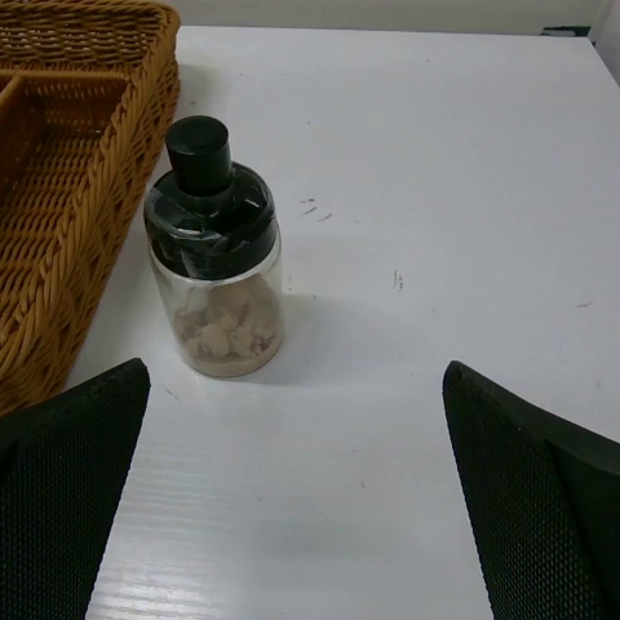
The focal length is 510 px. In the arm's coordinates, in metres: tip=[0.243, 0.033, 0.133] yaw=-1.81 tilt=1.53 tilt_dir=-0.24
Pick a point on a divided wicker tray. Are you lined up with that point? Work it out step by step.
Divided wicker tray: at (31, 116)
Where the gripper would land, going straight down: (306, 503)
Error right in the image ~ -0.219 m
Error up in the image ~ 0.279 m
Image right, in the arm's axes = (cos(yaw), sin(yaw)) = (cos(-1.81), sin(-1.81)) = (-0.237, -0.972)
Image up, in the arm's axes = (-sin(yaw), cos(yaw)) = (0.972, -0.237)
Move = error right * image right + error up * image up = -0.219 * (-0.237, -0.972) + 0.279 * (0.972, -0.237) = (0.323, 0.147) m
Goal = tip + move = (0.243, 0.033) + (0.323, 0.147) = (0.566, 0.180) m
Length of the move = sqrt(0.323**2 + 0.147**2) = 0.355 m
Lined up (within 0.02 m)? 0.355 >= 0.02, so no
